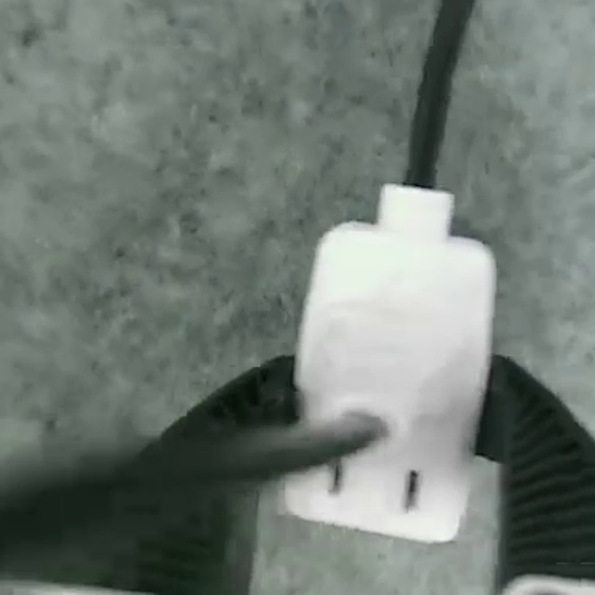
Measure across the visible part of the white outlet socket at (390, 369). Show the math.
Actual span: about 5.8 cm
Edge pixels: (364, 529), (420, 188)
Apparent span = sqrt((420 - 364)^2 + (529 - 188)^2) = 346 px
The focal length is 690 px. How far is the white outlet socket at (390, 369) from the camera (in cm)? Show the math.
Depth = focal length * actual span / apparent span = 690 * 5.8 / 346 = 11.6 cm
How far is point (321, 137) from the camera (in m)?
0.130
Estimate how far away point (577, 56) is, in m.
0.135
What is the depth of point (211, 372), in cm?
13.3
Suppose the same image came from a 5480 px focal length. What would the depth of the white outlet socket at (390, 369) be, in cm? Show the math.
Depth = focal length * actual span / apparent span = 5480 * 5.8 / 346 = 91.9 cm
